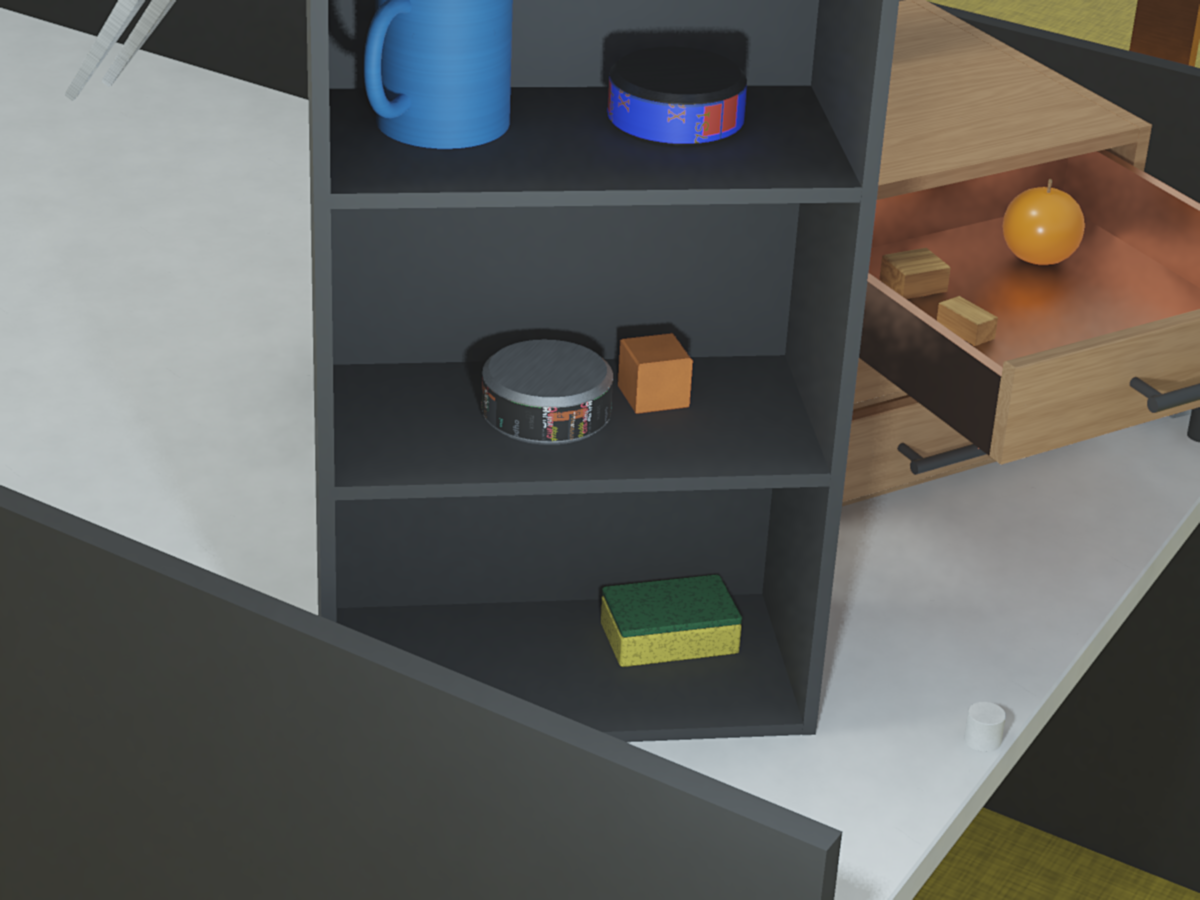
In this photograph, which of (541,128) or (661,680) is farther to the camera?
(661,680)

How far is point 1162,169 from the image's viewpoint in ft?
7.345

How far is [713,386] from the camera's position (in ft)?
5.386

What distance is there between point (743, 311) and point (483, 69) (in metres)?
0.299

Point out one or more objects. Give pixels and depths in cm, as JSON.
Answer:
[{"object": "block", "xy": [967, 320], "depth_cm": 174.3}]

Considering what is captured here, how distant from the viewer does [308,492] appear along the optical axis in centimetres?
189.6

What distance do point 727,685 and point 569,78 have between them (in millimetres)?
436

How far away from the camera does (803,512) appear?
64.44 inches

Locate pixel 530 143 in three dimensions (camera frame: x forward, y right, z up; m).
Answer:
(1.482, -0.042, 0.187)

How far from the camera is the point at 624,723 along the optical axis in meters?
1.647

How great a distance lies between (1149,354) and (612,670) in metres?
0.426

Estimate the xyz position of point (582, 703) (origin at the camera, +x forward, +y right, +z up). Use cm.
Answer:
(166.4, -1.2, -17.3)

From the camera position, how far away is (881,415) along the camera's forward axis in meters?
1.869

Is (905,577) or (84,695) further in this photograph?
(905,577)

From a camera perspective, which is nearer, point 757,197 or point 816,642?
point 757,197

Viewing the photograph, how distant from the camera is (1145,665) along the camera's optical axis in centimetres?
248.3

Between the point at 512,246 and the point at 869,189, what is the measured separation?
27.5cm

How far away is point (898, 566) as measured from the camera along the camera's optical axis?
6.049ft
